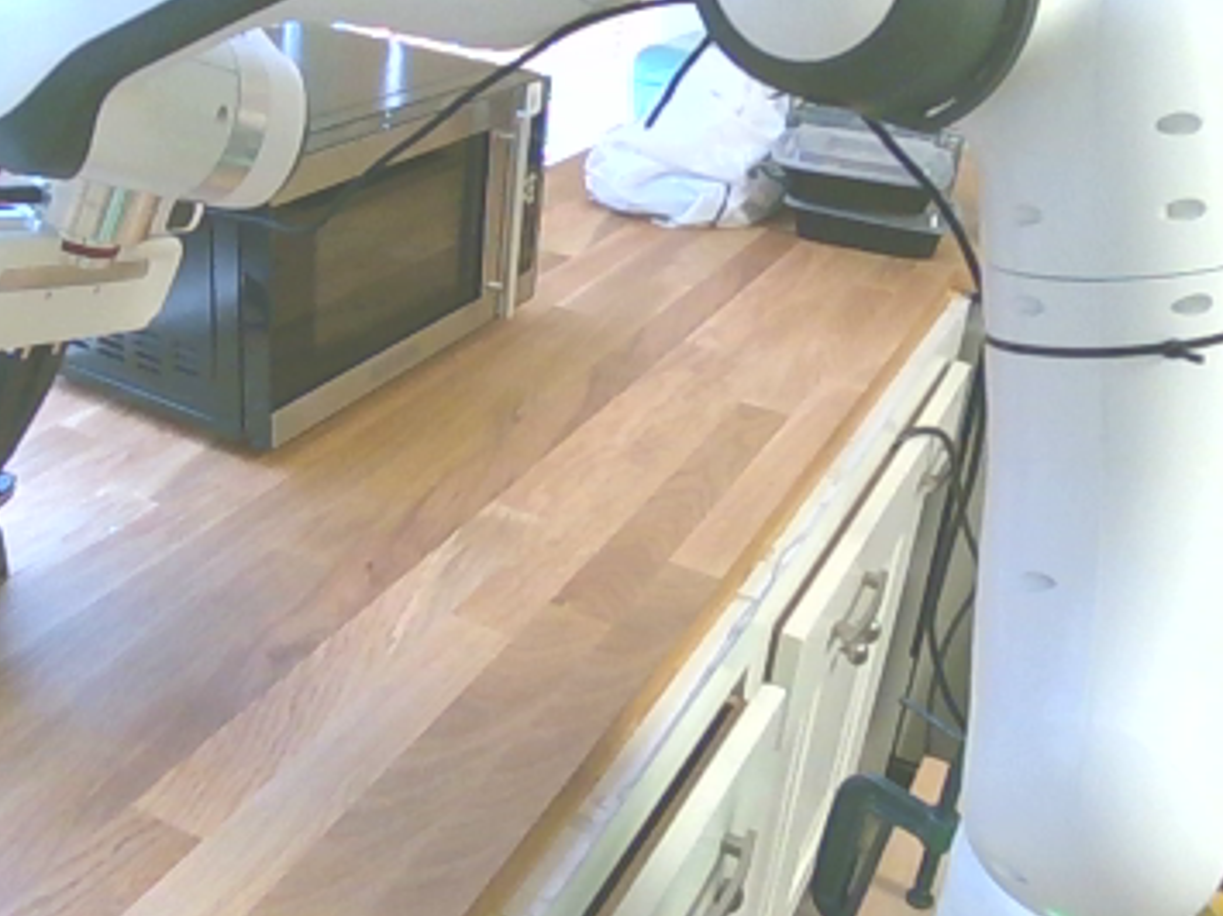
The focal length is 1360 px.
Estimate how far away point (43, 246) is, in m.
0.771
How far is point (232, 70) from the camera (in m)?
0.699
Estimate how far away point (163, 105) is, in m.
0.664
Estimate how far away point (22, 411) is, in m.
0.843
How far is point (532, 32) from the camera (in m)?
0.600
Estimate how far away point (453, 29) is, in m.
0.594
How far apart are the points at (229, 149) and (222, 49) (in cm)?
5.1
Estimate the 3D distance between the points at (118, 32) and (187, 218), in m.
0.274
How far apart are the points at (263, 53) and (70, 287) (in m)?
0.201
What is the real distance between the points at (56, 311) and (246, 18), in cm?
30.4
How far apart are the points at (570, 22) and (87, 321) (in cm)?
41.3
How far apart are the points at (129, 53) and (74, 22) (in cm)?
3.5
